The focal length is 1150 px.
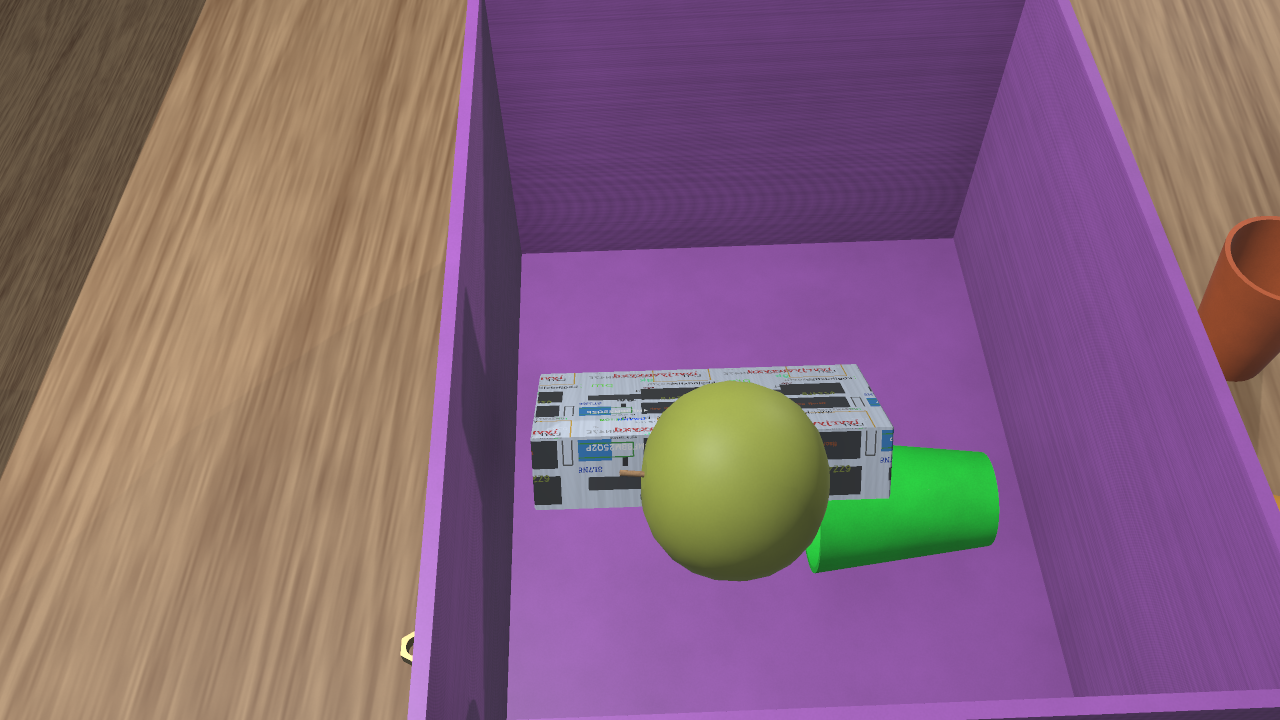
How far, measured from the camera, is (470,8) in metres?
0.576

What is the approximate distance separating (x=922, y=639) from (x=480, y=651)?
0.244 meters

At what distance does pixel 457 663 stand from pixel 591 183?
364 mm

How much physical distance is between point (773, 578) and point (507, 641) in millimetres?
147

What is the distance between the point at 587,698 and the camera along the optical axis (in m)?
0.589

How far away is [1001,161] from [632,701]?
0.368 m

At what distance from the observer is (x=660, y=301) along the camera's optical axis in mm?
742

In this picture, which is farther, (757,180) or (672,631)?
(757,180)

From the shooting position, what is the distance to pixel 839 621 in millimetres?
612

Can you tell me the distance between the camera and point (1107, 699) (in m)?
0.365

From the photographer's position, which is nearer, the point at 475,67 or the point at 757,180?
the point at 475,67

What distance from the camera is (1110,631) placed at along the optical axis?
53.8cm

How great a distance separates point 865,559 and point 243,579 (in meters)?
0.337

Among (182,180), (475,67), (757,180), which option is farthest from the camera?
(182,180)

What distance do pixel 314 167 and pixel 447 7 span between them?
0.645 ft

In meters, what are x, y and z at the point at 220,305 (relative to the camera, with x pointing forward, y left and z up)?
(0.749, 0.273, 0.035)

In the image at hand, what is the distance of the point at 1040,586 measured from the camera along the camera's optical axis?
2.040ft

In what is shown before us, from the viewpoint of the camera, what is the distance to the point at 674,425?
1.535ft

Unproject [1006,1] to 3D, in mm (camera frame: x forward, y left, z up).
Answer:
(618, -197, 192)

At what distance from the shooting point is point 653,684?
23.34 inches

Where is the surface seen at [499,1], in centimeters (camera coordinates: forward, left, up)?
(60.7, 7.4, 18.9)

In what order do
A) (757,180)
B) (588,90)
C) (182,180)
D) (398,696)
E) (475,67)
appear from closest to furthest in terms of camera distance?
(475,67), (398,696), (588,90), (757,180), (182,180)
